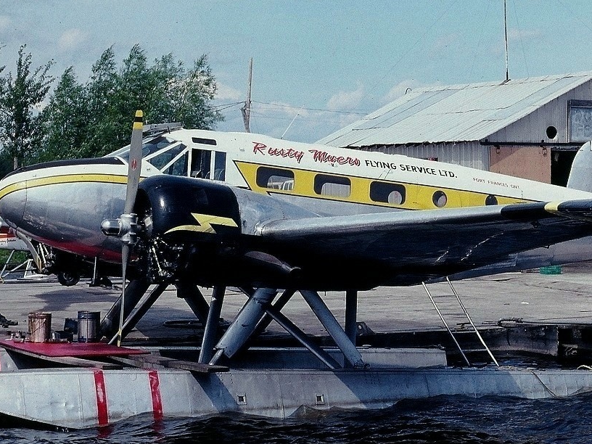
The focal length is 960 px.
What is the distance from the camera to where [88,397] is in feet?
43.4

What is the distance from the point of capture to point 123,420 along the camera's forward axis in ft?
43.7

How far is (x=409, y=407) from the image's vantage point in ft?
48.1

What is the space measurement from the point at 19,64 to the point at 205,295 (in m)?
45.4

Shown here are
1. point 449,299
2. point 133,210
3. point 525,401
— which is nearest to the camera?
point 133,210

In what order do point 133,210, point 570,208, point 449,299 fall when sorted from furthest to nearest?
1. point 449,299
2. point 133,210
3. point 570,208

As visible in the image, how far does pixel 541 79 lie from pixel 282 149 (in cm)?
2464

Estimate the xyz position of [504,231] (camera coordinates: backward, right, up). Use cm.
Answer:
(-1263, 276, -13)

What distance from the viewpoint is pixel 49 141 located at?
57209 mm

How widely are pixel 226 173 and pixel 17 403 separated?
459 centimetres

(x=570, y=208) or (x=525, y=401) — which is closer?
(x=570, y=208)

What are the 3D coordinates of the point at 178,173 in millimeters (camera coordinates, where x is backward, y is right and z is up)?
(-15144, -1827, 765)

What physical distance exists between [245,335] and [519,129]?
20651 mm

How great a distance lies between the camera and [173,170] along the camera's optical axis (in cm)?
1514

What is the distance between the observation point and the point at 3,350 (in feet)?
50.2

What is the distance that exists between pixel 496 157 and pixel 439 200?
16.8m

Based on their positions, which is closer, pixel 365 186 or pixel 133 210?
pixel 133 210

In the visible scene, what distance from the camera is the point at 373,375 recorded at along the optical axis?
48.4 feet

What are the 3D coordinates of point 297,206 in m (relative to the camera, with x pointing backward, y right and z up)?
(-14.56, 0.03, 0.24)

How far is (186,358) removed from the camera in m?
16.4

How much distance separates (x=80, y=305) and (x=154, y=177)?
36.6 feet

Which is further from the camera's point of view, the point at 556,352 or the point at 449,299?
the point at 449,299

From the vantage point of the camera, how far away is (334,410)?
14.5 m
